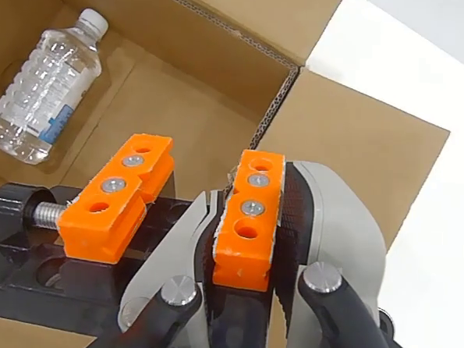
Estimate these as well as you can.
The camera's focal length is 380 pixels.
- How much is the width of the bottle (centimetres)?
= 7.0
- Check the length of the bottle. [centimetres]
= 18.6
- Tell me the distance from the viewpoint to the bottle. [centimetres]
= 39.7
